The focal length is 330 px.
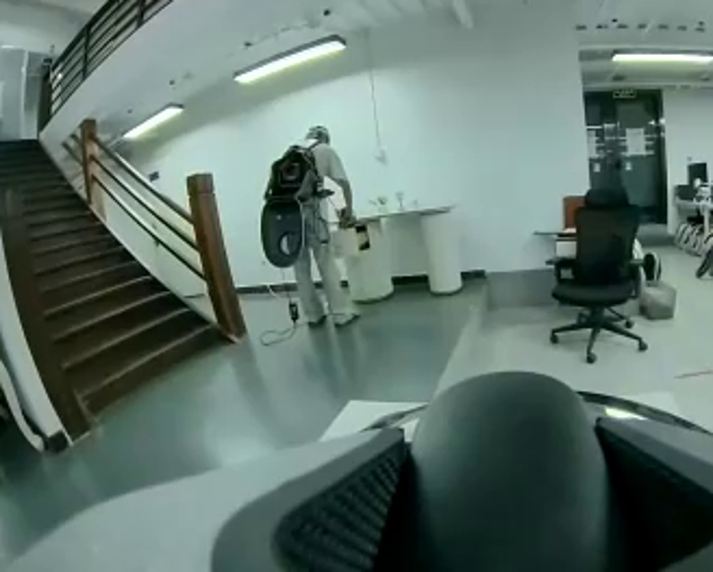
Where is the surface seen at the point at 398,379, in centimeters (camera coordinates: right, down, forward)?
(19.2, 46.4, 162.0)

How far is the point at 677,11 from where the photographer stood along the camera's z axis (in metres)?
1.50

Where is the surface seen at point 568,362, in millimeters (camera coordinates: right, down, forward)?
(1300, 517, 1753)

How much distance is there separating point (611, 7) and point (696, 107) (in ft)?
9.49

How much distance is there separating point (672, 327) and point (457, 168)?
2.31 metres

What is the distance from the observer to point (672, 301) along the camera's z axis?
1705 millimetres

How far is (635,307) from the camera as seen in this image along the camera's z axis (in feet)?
6.53

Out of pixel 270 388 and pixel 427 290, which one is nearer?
pixel 270 388

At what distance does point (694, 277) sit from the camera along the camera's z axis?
2195 mm

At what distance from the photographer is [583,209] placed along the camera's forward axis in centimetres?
195.8

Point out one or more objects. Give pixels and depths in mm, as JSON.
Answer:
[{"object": "black lid knob", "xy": [507, 525], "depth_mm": 70}]

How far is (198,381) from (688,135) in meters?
6.53

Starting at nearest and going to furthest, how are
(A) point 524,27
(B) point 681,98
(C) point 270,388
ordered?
(C) point 270,388
(A) point 524,27
(B) point 681,98

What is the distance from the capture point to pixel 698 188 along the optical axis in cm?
266.5

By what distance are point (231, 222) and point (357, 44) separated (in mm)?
2492

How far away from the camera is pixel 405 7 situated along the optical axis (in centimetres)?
242.2

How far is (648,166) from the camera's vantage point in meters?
3.63

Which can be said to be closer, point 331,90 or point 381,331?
point 381,331
